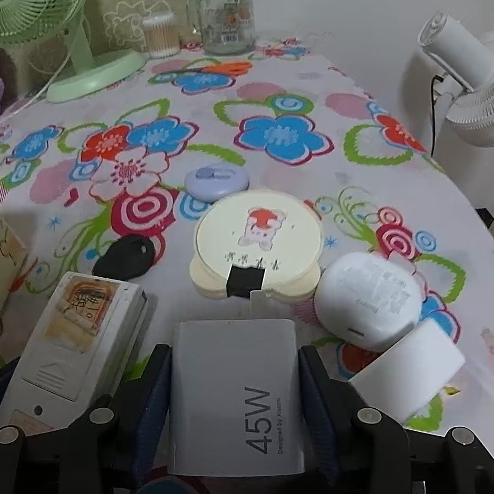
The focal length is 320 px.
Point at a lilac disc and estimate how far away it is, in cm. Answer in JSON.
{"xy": [216, 180], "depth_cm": 21.3}
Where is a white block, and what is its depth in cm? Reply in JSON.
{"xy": [411, 375], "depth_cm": 10.0}
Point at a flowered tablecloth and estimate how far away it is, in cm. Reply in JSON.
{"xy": [290, 133], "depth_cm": 25.9}
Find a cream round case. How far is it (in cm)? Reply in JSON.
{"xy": [259, 238], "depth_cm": 18.1}
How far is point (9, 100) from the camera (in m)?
0.485
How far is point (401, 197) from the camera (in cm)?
20.4
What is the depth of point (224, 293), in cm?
16.8
